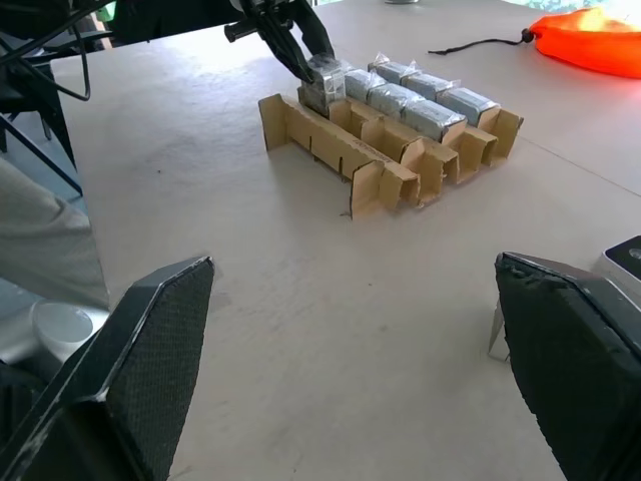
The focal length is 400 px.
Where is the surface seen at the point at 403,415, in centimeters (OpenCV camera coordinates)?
(4.4, 8.8, 19.8)

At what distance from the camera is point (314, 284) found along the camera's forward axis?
26.6cm

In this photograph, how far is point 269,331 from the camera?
0.239 meters

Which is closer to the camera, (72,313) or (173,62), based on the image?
(72,313)

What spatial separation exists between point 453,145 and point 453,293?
14.0cm

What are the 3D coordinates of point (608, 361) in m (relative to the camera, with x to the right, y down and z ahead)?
(0.045, 0.019, 0.060)

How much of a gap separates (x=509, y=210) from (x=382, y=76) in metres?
0.181

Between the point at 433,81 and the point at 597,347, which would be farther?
the point at 433,81

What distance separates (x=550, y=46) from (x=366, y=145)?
377mm

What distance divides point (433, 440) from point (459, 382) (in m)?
0.036

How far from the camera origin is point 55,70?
22.08 inches

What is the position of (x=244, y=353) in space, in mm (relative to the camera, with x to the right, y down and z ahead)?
(-41, 66, 228)

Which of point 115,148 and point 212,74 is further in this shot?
point 212,74

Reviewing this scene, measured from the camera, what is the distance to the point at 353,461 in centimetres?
18.2

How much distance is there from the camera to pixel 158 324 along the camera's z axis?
0.229 ft

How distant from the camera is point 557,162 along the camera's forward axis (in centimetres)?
36.1

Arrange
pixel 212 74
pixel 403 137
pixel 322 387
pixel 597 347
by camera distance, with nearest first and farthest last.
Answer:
pixel 597 347 → pixel 322 387 → pixel 403 137 → pixel 212 74

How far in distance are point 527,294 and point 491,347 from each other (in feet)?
0.501

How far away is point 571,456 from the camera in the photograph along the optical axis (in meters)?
0.070

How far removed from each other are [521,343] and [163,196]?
31.2 cm

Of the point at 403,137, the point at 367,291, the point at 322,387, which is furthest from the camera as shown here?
the point at 403,137

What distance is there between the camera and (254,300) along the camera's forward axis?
0.257m

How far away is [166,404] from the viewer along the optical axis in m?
0.071
